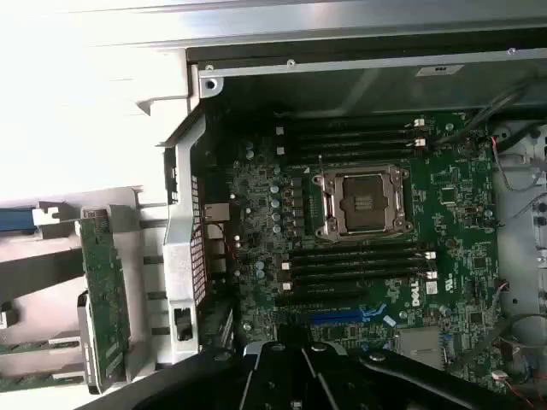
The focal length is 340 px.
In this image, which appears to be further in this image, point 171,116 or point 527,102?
point 527,102

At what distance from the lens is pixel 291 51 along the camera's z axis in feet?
0.68

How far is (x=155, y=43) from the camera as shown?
0.20 meters

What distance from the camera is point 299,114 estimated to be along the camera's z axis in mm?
346

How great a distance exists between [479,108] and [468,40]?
0.17 m

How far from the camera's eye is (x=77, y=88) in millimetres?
372

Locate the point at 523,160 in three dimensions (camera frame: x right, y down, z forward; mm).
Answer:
(283, -55, 375)

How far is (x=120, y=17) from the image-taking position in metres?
0.20

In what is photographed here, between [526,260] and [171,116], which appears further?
[526,260]

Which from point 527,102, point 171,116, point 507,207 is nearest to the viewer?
point 171,116

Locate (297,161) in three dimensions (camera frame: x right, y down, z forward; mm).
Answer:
(26, -50, 354)

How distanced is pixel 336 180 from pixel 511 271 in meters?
0.22

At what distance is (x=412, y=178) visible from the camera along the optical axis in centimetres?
35.7

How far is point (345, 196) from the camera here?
0.35 m

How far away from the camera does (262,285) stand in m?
0.35

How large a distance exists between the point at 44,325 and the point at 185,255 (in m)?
0.27

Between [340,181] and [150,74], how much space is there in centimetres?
21.3

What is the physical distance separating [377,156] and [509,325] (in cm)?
23.2

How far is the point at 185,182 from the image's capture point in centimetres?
22.0

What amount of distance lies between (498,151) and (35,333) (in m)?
0.55

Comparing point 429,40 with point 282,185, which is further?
point 282,185

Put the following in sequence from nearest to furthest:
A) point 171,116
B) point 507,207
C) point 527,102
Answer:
point 171,116 < point 527,102 < point 507,207

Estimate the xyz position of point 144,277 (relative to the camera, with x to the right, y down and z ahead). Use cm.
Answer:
(-14.1, 7.5, 37.1)
